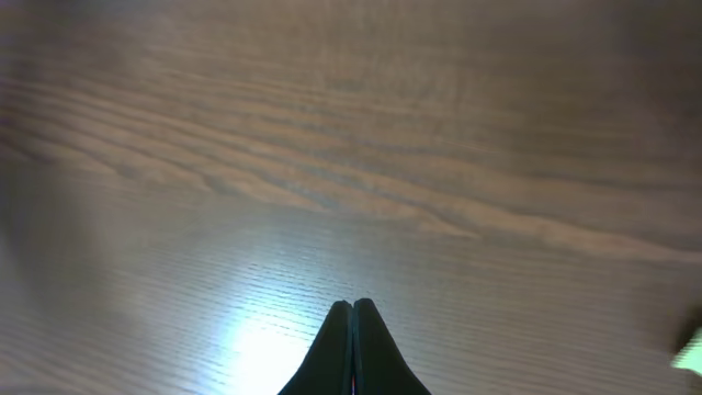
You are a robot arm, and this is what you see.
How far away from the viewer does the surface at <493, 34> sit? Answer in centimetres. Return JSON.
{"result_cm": 24.1}
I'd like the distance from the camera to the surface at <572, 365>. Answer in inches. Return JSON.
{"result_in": 8.9}
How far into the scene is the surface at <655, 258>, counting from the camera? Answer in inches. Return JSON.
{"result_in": 8.6}
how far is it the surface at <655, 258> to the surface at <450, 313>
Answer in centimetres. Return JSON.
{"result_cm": 13.1}
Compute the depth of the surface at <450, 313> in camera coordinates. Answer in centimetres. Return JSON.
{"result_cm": 24.1}
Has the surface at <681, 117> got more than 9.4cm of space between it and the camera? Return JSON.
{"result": true}
